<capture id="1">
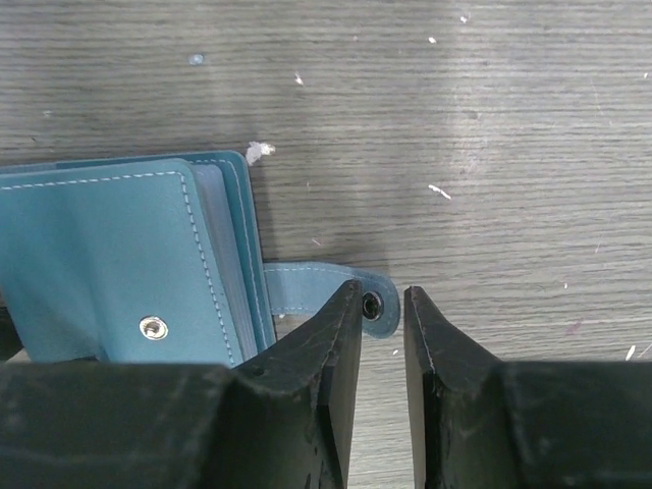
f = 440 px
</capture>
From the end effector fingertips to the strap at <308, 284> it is 3.2 cm.
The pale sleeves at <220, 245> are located 5.4 cm from the end effector's fingertips.
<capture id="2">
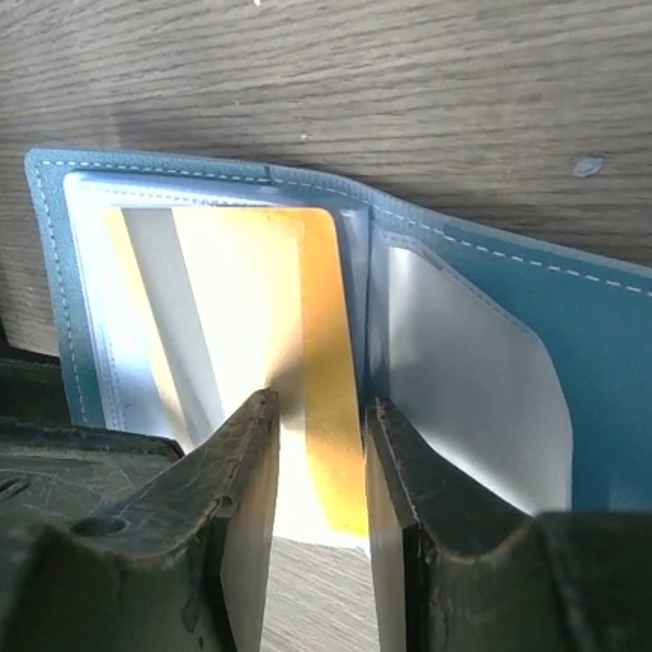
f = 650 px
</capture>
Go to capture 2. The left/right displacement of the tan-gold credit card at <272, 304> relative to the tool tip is 1.0 cm left.
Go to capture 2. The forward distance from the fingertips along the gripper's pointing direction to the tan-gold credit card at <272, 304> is 1.2 cm.
